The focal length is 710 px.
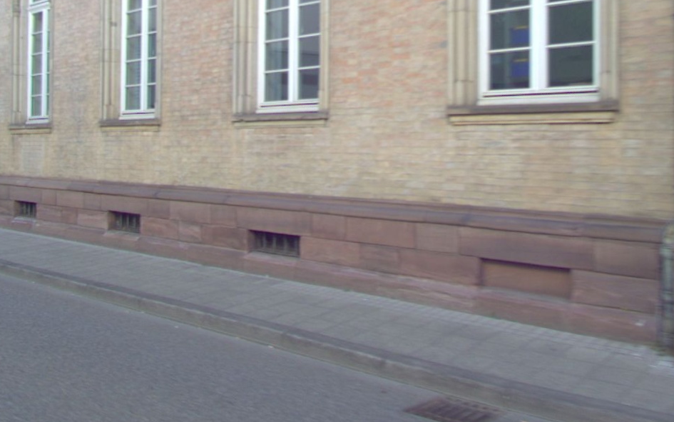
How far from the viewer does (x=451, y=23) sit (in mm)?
6460

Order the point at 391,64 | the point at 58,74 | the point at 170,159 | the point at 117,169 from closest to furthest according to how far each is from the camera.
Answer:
the point at 391,64 < the point at 170,159 < the point at 117,169 < the point at 58,74

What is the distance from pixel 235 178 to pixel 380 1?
2838 millimetres

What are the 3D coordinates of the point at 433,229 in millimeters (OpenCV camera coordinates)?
(891, 158, 6619)

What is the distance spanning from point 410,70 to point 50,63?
23.6 feet

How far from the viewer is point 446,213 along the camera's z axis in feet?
21.5

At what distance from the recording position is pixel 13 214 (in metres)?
12.4

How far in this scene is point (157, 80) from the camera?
9.59m

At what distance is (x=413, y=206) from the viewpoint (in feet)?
22.4

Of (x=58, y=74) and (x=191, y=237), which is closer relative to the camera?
(x=191, y=237)

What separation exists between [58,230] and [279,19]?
5.09 meters

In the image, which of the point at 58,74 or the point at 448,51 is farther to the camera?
the point at 58,74

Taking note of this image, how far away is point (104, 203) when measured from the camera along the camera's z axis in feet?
33.9

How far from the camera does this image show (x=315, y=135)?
766 cm

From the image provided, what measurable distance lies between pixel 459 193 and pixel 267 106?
9.63 feet

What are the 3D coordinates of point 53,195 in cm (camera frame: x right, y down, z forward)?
(-454, -25, 1138)

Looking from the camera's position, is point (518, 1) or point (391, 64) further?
point (391, 64)

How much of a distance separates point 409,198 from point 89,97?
6080 millimetres

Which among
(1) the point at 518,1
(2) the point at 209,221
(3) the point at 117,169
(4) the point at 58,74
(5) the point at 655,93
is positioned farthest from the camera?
(4) the point at 58,74

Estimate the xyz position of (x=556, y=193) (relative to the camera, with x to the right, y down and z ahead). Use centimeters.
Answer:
(182, -15, 595)

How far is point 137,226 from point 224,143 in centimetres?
242

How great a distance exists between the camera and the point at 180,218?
362 inches

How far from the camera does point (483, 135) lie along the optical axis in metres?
6.35
